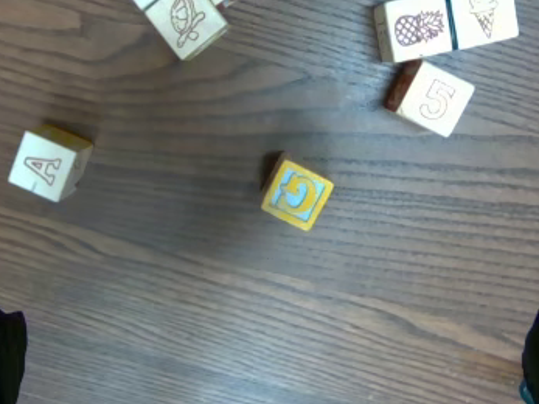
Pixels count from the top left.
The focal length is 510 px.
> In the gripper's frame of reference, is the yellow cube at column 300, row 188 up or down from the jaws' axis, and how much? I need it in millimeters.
You'd move 59mm down.
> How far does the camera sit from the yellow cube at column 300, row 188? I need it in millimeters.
Roughly 265mm from the viewpoint.
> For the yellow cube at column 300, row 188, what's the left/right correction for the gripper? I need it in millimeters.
Just about 24mm to the right.
